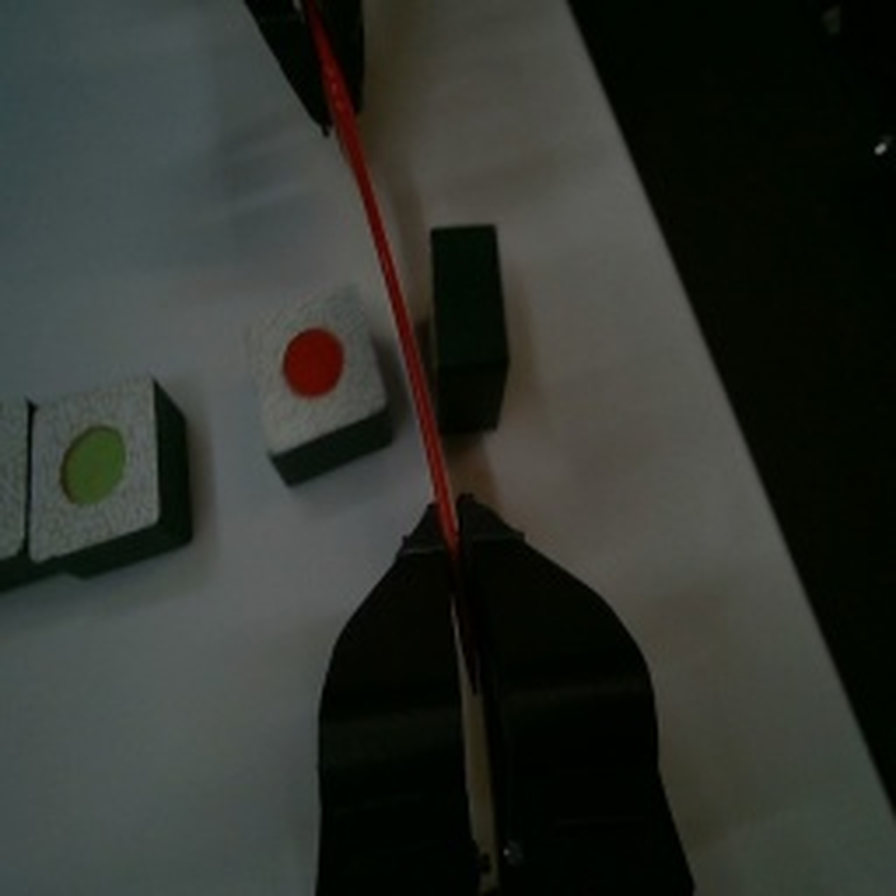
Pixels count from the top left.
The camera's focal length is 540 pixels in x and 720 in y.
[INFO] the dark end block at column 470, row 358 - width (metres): 0.020
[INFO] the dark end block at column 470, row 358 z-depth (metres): 0.144
